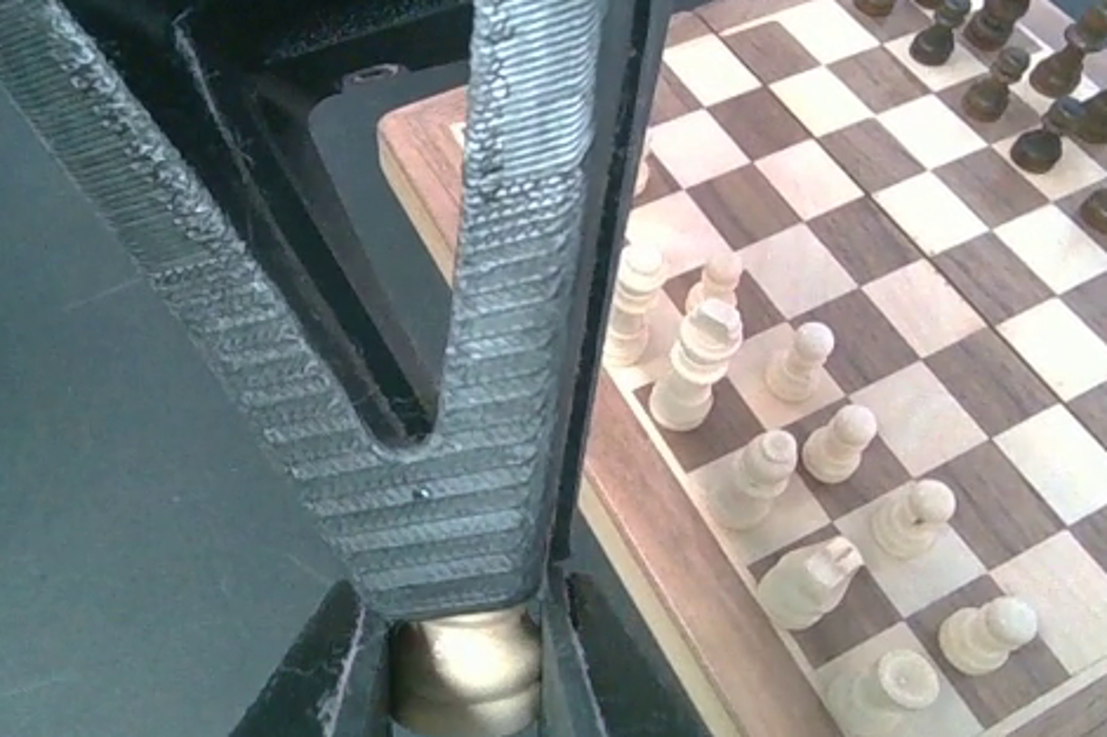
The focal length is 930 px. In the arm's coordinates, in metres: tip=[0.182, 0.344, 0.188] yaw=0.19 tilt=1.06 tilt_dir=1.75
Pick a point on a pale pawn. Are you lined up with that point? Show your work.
Pale pawn: at (976, 636)
Going straight down, the gripper lands at: (462, 624)
Error right in the picture ≈ 0.135 m
Error up in the picture ≈ 0.037 m
Picture right, in the arm's axes = (cos(yaw), sin(yaw)) = (cos(0.19), sin(0.19)) = (0.982, 0.189)
Picture up, in the arm's axes = (-sin(yaw), cos(yaw)) = (-0.189, 0.982)
Move = error right × picture right + error up × picture up = 0.135 × (0.982, 0.189) + 0.037 × (-0.189, 0.982) = (0.126, 0.062) m
Goal = tip + move = (0.182, 0.344) + (0.126, 0.062) = (0.308, 0.406) m
Distance to move = √(0.126² + 0.062²) = 0.140 m
Lined up (within 0.02 m)? 0.140 ≥ 0.02, so no
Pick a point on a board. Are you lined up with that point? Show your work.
Board: at (1023, 370)
Going straight down, the gripper lands at: (462, 624)
Error right in the picture ≈ 0.182 m
Error up in the picture ≈ 0.122 m
Picture right, in the arm's axes = (cos(yaw), sin(yaw)) = (cos(0.19), sin(0.19)) = (0.982, 0.189)
Picture up, in the arm's axes = (-sin(yaw), cos(yaw)) = (-0.189, 0.982)
Move = error right × picture right + error up × picture up = 0.182 × (0.982, 0.189) + 0.122 × (-0.189, 0.982) = (0.156, 0.154) m
Goal = tip + move = (0.182, 0.344) + (0.156, 0.154) = (0.338, 0.498) m
Distance to move = √(0.156² + 0.154²) = 0.219 m
Lined up (within 0.02 m)? 0.219 ≥ 0.02, so no
